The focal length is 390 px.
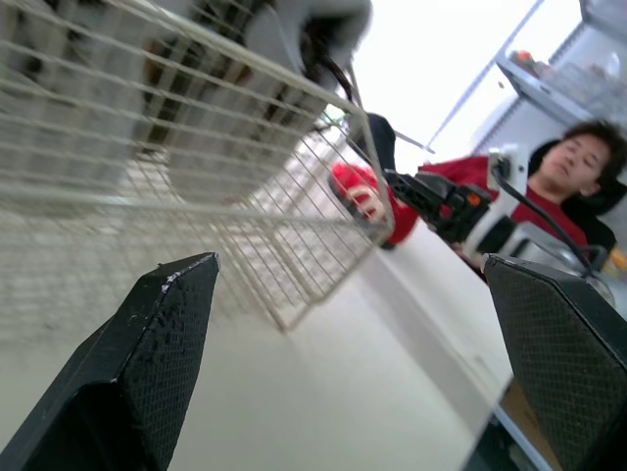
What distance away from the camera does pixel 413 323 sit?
402 mm

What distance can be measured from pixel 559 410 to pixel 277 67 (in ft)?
0.546

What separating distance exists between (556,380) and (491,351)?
1.430ft

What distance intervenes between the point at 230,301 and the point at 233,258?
0.046m

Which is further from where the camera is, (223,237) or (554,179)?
(554,179)

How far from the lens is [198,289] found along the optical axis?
8.6 centimetres

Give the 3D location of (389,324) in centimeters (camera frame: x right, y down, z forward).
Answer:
(7.2, 8.3, 37.4)

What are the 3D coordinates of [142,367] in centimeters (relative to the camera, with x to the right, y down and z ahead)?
(-2.7, 2.0, 6.1)

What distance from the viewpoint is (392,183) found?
0.414 meters

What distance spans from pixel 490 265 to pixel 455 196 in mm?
296

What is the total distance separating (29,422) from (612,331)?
89mm

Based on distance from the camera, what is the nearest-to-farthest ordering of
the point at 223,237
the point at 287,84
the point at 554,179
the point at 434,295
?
1. the point at 287,84
2. the point at 223,237
3. the point at 434,295
4. the point at 554,179

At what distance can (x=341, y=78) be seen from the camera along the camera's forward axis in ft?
0.723

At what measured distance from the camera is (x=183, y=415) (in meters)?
0.078

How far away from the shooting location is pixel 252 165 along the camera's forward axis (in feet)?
0.842

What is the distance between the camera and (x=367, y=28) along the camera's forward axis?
20.8 cm

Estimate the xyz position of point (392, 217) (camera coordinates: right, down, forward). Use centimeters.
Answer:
(4.9, -1.3, 24.3)

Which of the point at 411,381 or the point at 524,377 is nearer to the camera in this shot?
the point at 524,377

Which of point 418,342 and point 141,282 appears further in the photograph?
point 418,342

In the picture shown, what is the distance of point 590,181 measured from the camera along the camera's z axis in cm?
97.6

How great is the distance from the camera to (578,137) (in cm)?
97.4

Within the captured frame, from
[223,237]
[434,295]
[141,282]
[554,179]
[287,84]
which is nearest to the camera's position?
[141,282]
